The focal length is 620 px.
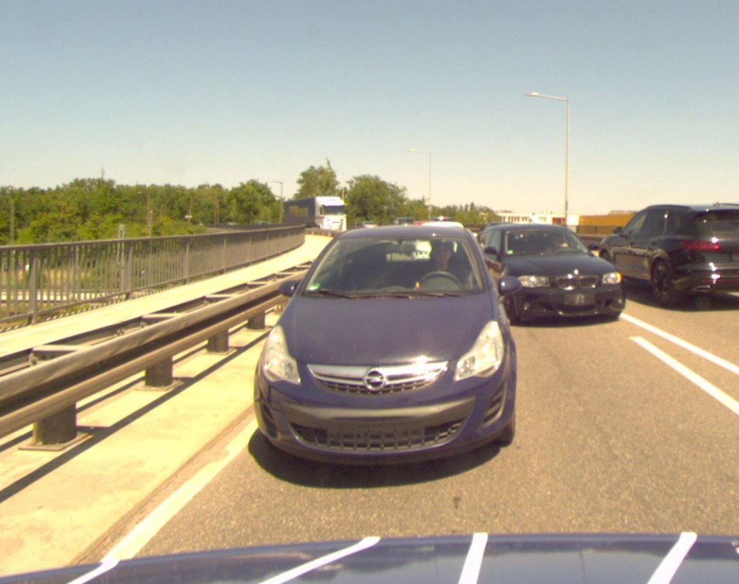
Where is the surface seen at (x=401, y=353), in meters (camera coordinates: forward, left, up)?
(3.85, -0.23, -0.37)

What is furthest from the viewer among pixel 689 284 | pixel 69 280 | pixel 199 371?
pixel 69 280

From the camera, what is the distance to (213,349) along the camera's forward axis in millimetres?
5992

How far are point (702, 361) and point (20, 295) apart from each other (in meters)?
8.03

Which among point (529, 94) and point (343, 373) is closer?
point (343, 373)

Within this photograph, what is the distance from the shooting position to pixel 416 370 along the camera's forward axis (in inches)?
144

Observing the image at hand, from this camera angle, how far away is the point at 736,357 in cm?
646

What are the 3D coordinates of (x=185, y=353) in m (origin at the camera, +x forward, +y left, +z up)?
(5.49, 1.43, -0.48)

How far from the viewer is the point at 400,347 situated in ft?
12.8

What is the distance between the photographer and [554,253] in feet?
32.9

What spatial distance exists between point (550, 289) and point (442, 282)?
3.11 m

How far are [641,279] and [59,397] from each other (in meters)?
9.18

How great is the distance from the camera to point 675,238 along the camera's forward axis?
9105 millimetres

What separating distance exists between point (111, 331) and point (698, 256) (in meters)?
8.12

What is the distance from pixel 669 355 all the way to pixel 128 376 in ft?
18.1

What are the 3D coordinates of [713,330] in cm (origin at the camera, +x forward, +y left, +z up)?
(801, -484, -57)

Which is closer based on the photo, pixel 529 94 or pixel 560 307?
pixel 560 307

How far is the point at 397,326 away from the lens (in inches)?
167

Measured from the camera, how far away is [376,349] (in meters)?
3.87

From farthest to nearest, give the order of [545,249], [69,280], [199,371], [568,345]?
[545,249], [69,280], [568,345], [199,371]

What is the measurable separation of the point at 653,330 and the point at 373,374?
6058mm

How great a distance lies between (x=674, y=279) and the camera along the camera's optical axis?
28.9 feet

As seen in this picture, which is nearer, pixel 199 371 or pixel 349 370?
pixel 349 370
